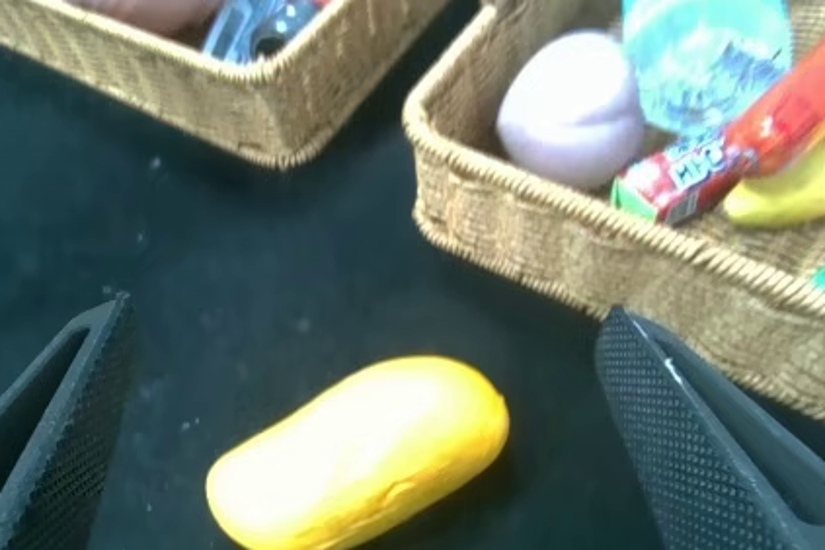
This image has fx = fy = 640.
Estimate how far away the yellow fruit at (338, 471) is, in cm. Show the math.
True size: about 11.3 cm
Edge pixels: (231, 537), (486, 381)
Size in the image = sqrt((486 - 231)^2 + (537 - 381)^2) = 299 px
Distance = focal length * true size / size in the image = 640 * 11.3 / 299 = 24.2 cm
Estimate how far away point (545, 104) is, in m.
0.28
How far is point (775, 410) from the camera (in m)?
0.25
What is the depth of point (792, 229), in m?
0.28
